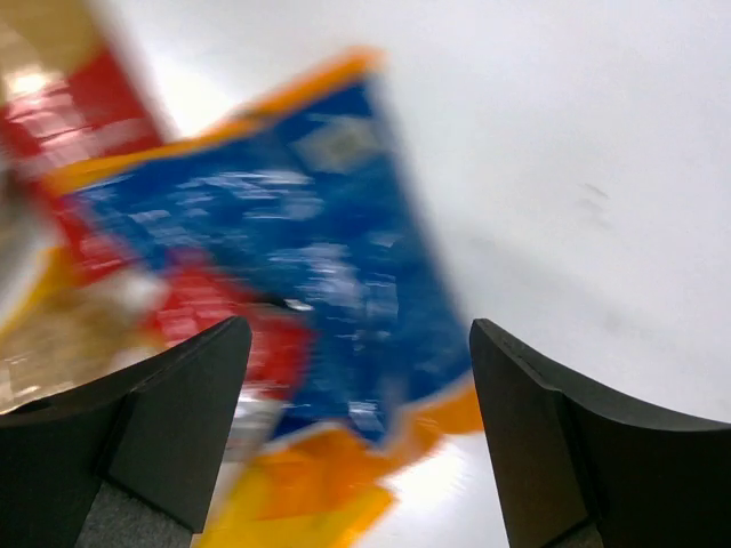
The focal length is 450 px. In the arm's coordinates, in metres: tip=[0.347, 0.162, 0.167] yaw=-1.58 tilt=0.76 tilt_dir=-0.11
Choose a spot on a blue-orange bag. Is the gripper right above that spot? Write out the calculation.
Blue-orange bag: at (343, 240)
Going straight down, the gripper lands at: (350, 286)
Error right in the picture: about -0.004 m
Error up in the picture: about 0.025 m
Picture right, in the arm's axes = (cos(yaw), sin(yaw)) = (cos(-1.58), sin(-1.58)) = (-0.009, -1.000)
Picture up, in the arm's axes = (-sin(yaw), cos(yaw)) = (1.000, -0.009)
Move = error right * picture right + error up * picture up = -0.004 * (-0.009, -1.000) + 0.025 * (1.000, -0.009) = (0.025, 0.004) m
Goal = tip + move = (0.347, 0.162) + (0.025, 0.004) = (0.372, 0.166) m
Distance to move = sqrt(0.025^2 + 0.004^2) = 0.025 m
Lined up (within 0.02 m)? 0.025 >= 0.02, so no
